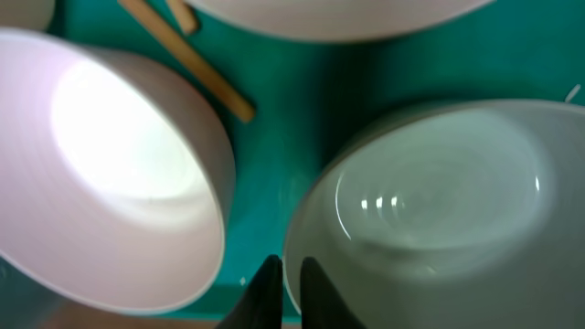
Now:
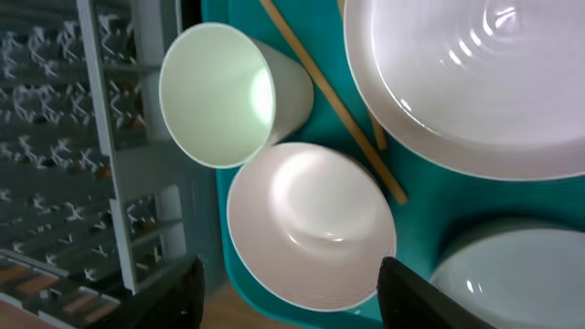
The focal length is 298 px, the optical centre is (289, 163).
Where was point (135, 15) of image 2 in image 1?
out of view
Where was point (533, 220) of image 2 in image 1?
[435, 104]
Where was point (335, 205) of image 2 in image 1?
[154, 145]
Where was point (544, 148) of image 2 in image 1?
out of view
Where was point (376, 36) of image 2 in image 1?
out of view
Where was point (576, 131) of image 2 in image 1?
out of view
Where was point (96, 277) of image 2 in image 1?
out of view
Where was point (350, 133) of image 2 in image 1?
[131, 14]
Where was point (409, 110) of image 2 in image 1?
out of view
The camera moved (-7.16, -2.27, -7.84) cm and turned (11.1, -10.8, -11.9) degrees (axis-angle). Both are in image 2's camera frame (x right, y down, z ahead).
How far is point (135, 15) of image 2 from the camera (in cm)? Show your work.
In image 1: out of view, so can't triangulate
Depth by eye ≈ 20.0 cm
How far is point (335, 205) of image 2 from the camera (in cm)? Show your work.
In image 1: (154, 145)
Lens distortion: small
With the camera's turn undone = (154, 145) rotated by (-11.1, 10.8, 11.9) degrees = (217, 182)
Parallax in x = 217 − 335 = -118 px
Pixels from centre = 217 − 289 = -72 px
Depth = (focal length × move right − pixels from centre × move ahead) / parallax = (298 × (-7.16) − (-72) × (-7.84)) / (-118) = (-2133.68 − 564.48) / (-118) = -2698.16 / (-118) = 22.9 cm
